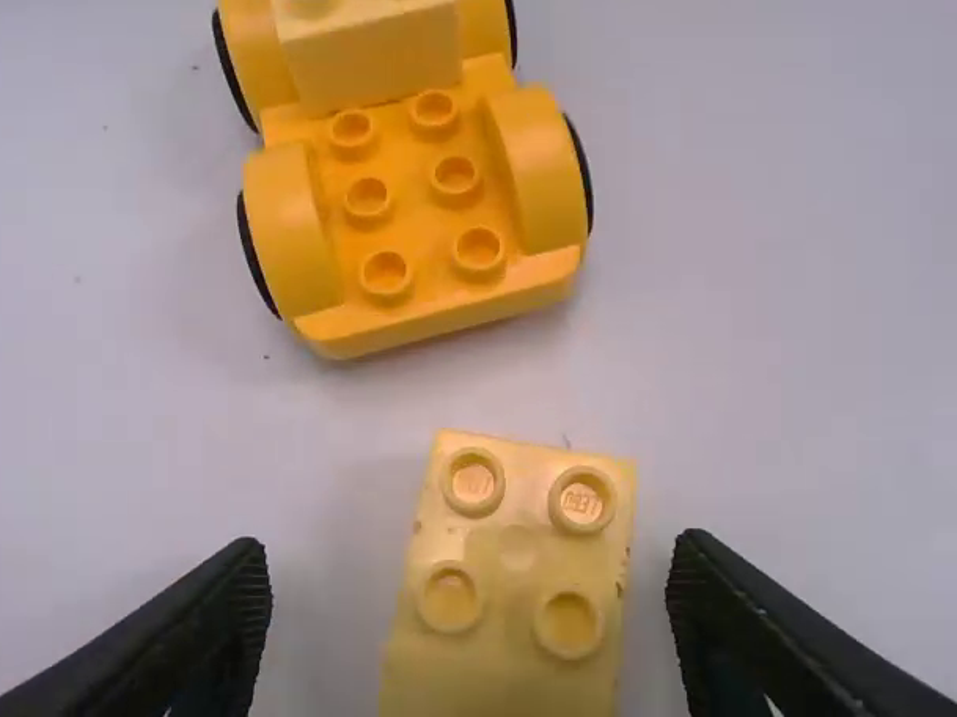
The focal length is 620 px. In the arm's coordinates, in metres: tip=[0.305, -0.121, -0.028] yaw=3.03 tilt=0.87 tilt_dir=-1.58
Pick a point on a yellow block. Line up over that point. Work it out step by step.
Yellow block: pixel (520, 552)
Going straight down, the gripper lands at: (470, 568)
Error right in the image ~ 0.008 m
Error up in the image ~ 0.001 m
Image right, in the arm's axes = (cos(yaw), sin(yaw)) = (cos(3.03), sin(3.03)) = (-0.994, 0.111)
Image up, in the arm's axes = (-sin(yaw), cos(yaw)) = (-0.111, -0.994)
Move = error right * image right + error up * image up = 0.008 * (-0.994, 0.111) + 0.001 * (-0.111, -0.994) = (-0.008, 0.000) m
Target = tip + move = (0.305, -0.121) + (-0.008, 0.000) = (0.297, -0.121) m
Length of the move = sqrt((-0.008)**2 + 0.000**2) = 0.008 m
Lined up before the move (within 0.02 m)? 0.008 < 0.02, so yes
